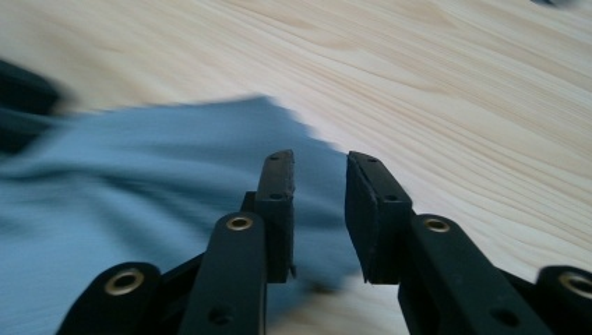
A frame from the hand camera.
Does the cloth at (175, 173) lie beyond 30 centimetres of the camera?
no
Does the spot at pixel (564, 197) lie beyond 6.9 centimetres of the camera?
yes
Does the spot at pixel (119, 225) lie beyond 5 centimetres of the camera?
yes
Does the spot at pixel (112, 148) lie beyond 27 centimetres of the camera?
no
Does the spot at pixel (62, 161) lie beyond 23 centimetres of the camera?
no
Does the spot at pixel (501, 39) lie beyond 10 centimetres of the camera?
yes
